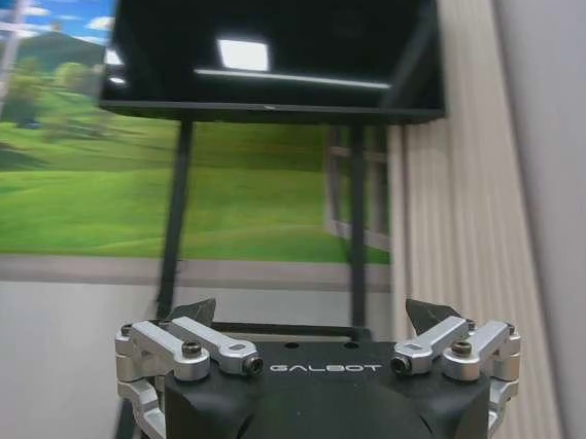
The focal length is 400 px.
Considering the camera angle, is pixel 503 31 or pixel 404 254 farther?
pixel 503 31

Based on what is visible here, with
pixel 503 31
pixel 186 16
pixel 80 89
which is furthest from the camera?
pixel 80 89

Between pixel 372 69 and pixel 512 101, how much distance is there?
0.45 m

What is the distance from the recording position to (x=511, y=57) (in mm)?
1218

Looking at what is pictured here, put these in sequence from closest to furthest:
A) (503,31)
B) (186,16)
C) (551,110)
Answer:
(551,110) → (186,16) → (503,31)

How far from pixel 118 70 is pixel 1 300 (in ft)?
2.60

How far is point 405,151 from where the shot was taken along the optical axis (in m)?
1.16

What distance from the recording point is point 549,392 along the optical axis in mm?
959

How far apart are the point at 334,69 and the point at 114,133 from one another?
774 mm

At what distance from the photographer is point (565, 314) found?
37.65 inches

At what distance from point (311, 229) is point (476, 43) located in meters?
0.77

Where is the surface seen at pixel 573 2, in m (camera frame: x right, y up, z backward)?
(0.671, 0.522, -0.957)

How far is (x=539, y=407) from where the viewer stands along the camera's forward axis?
0.95m

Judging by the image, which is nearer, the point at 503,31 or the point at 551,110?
the point at 551,110

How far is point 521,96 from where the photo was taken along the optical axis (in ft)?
3.79

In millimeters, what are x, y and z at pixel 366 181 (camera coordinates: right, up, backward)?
(229, 120, -1269)

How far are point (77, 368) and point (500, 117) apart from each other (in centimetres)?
142.6

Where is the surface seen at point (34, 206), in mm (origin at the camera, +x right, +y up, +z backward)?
(-847, 44, -1307)

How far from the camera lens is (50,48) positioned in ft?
4.83

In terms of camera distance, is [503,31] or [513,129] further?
[503,31]

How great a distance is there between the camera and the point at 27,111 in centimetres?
140.5

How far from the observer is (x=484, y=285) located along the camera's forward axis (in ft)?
3.39

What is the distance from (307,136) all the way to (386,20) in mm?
414
